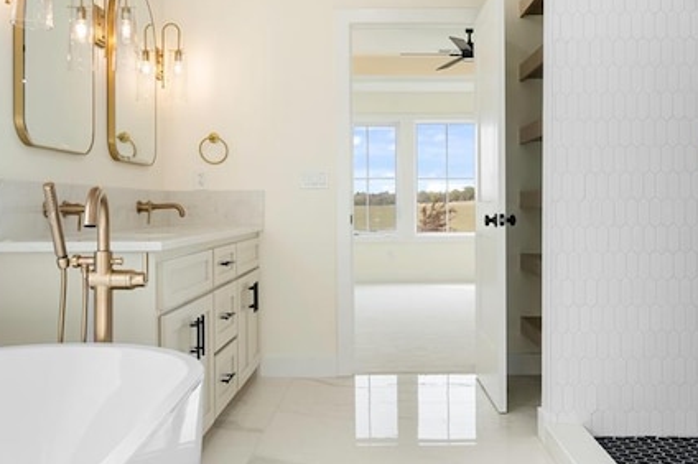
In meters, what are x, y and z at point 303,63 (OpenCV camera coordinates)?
(-0.26, -0.96, 3.95)

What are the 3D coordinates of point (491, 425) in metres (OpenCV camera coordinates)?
(0.63, 0.85, 3.03)

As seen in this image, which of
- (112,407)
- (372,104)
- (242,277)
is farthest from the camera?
(372,104)

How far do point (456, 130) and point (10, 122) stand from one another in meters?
6.90

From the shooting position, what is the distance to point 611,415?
8.72ft

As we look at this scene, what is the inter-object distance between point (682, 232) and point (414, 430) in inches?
54.2

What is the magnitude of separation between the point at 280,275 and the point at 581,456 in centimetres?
214

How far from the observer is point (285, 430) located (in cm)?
302

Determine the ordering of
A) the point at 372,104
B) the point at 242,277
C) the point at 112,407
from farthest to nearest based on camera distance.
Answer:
1. the point at 372,104
2. the point at 242,277
3. the point at 112,407

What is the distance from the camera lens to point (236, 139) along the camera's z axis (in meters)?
4.00

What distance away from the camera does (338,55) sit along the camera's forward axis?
3.93m

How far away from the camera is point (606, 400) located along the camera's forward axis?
2.66 meters

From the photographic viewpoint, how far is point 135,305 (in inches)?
90.2

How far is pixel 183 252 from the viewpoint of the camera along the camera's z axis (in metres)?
2.52

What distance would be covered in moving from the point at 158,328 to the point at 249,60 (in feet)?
6.88

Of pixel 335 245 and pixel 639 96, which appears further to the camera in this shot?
pixel 335 245

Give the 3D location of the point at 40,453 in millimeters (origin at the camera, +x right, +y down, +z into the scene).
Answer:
(-707, 508, 1664)

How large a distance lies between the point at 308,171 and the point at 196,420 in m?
2.67

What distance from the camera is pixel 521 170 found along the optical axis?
12.8ft

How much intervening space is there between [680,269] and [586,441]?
2.50ft

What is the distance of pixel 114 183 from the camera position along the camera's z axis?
3.30 m

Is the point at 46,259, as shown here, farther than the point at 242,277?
No

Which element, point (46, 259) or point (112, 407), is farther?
point (46, 259)
